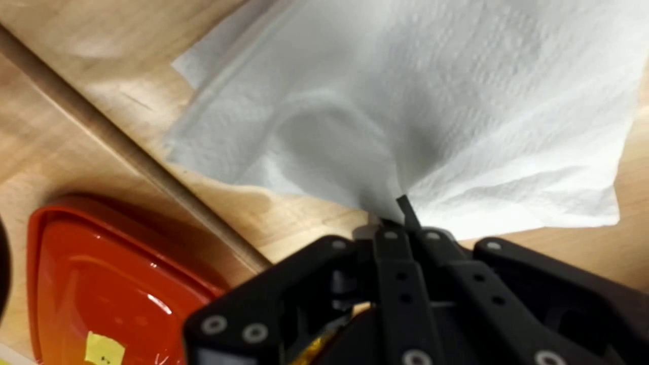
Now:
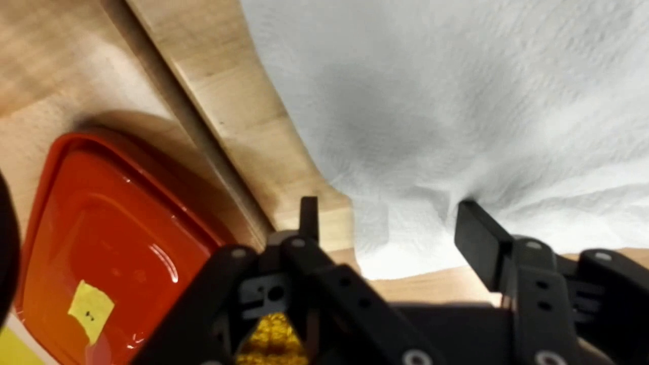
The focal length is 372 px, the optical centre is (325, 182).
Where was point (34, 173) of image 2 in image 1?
[20, 242]
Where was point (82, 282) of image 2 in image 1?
[90, 332]
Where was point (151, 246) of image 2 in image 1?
[143, 293]
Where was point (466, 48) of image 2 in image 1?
[396, 73]
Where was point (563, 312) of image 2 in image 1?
on the gripper
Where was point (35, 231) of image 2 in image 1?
[35, 293]
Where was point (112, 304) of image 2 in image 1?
[123, 348]
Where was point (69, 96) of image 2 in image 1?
[34, 172]
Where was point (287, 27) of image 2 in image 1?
[224, 80]
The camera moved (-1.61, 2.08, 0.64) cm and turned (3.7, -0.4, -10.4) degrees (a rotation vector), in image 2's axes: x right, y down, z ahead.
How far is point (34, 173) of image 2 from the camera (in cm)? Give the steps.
Match in image 1: (20, 242)
Lens distortion: small
With the camera's turn undone = (20, 242) rotated by (-3.7, 0.4, 10.4) degrees = (14, 210)
Shift in y = 210 - 173 = 37 px
Pixels from centre = 210 - 182 = 28 px
Depth = (focal length * move down - pixels from centre * move ahead) / shift = (372 * 2.08 - 28 * 0.64) / 37 = (773.76 - 17.92) / 37 = 755.84 / 37 = 20.4 cm
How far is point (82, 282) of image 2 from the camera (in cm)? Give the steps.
Match in image 1: (90, 332)
Lens distortion: small
With the camera's turn undone = (90, 332) rotated by (-3.7, 0.4, 10.4) degrees = (62, 314)
Shift in y = 314 - 282 = 32 px
Pixels from centre = 314 - 182 = 132 px
Depth = (focal length * move down - pixels from centre * move ahead) / shift = (372 * 2.08 - 132 * 0.64) / 32 = (773.76 - 84.48) / 32 = 689.28 / 32 = 21.5 cm
